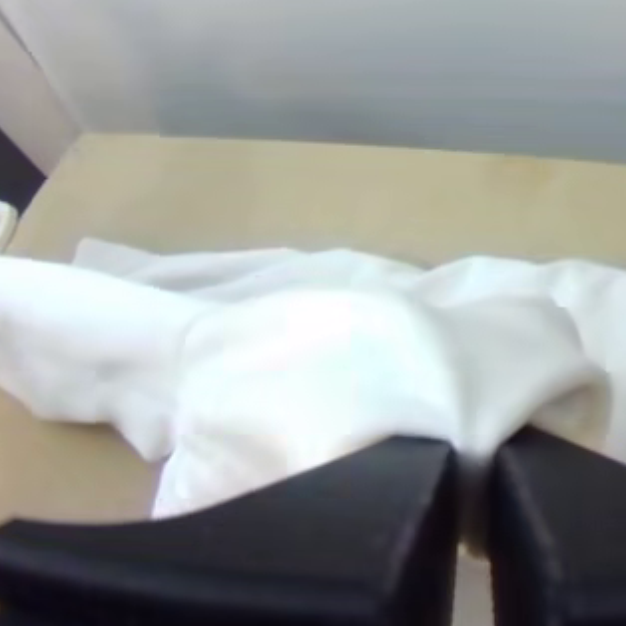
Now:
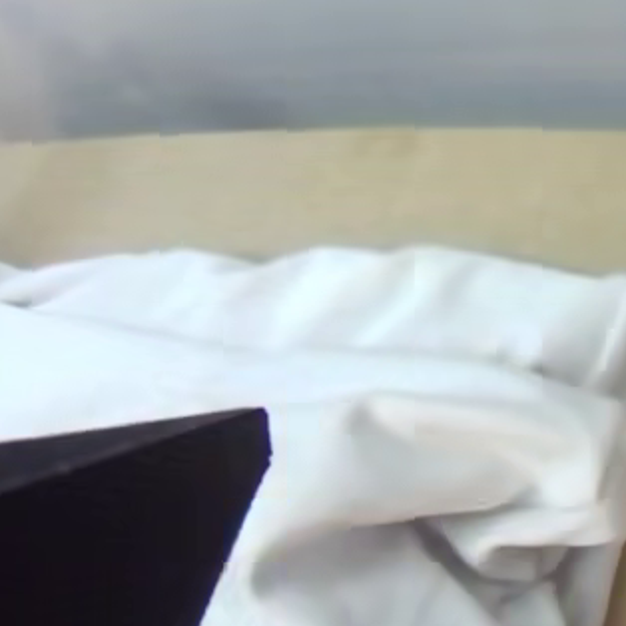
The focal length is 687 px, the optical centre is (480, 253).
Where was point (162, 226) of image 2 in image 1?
[306, 226]
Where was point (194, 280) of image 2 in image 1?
[368, 276]
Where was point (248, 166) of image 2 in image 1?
[388, 179]
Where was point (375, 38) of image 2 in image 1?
[490, 70]
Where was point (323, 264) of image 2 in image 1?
[481, 269]
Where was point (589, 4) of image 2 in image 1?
out of view
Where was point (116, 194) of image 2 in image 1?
[253, 193]
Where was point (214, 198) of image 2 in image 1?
[357, 205]
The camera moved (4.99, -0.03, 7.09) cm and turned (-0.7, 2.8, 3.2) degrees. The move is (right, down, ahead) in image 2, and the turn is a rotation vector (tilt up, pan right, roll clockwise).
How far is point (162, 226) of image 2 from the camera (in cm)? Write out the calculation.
In image 1: (306, 226)
Lens distortion: too large to triangulate
Depth by eye ≈ 38.8 cm
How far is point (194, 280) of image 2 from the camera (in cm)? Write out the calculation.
In image 1: (368, 276)
Lens distortion: too large to triangulate
Depth by eye ≈ 30.6 cm
